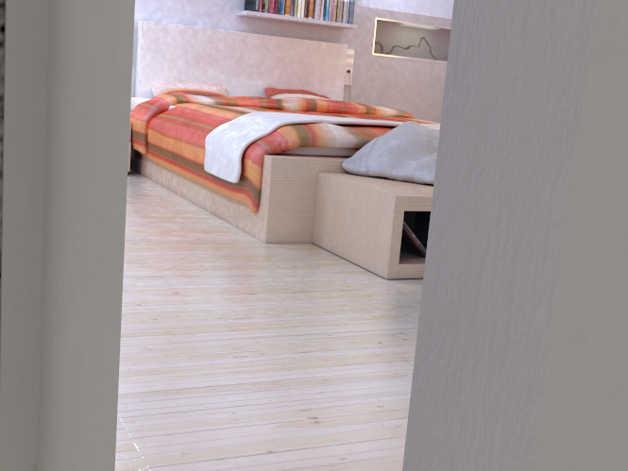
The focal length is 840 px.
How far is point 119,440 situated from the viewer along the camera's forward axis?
1531 millimetres

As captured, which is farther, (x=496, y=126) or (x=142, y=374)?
(x=142, y=374)

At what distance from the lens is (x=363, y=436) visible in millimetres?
1633

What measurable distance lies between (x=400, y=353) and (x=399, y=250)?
0.87 meters

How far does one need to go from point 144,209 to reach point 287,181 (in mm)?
938

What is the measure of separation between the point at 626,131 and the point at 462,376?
11.9 inches

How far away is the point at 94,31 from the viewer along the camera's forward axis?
832 millimetres

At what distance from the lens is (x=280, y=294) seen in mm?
2663

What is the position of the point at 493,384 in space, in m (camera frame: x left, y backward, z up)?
(-0.18, -0.83, -0.15)

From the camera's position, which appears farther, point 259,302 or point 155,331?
point 259,302

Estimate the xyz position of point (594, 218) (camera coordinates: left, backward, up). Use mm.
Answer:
(-252, -745, 15)

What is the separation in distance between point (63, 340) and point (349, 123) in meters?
2.90

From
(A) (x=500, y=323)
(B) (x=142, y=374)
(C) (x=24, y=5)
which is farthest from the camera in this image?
(B) (x=142, y=374)

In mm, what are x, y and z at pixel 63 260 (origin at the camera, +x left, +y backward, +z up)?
(297, -1005, -30)

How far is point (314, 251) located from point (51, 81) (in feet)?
7.71

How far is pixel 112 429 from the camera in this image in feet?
2.65

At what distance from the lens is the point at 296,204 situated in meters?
3.50

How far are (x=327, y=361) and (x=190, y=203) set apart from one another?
2.45m

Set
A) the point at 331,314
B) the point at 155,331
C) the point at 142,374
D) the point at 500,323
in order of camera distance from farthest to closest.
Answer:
the point at 331,314, the point at 155,331, the point at 142,374, the point at 500,323

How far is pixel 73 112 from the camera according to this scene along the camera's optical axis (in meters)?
0.94

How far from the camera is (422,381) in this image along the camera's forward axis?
944 mm

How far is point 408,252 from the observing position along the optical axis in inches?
128

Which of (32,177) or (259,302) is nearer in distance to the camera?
(32,177)
